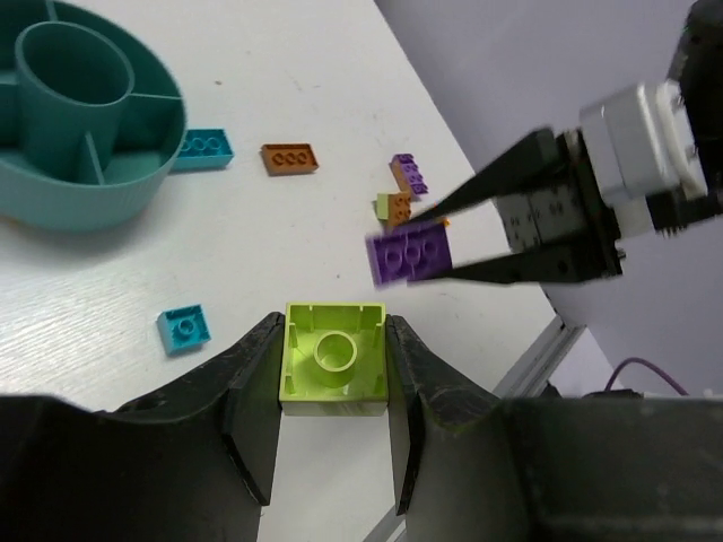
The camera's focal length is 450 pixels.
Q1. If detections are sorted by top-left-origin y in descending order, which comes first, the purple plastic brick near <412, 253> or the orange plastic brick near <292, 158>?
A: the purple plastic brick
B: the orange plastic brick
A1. A

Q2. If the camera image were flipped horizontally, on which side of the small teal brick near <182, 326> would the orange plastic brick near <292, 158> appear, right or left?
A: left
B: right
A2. A

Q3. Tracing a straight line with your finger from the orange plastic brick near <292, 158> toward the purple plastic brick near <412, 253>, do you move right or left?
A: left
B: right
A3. B

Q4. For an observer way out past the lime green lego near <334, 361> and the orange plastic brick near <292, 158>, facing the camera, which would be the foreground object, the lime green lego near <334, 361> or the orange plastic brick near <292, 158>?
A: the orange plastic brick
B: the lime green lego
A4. A

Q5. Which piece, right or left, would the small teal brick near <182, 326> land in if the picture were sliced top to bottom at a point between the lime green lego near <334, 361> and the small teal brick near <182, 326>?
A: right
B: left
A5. B

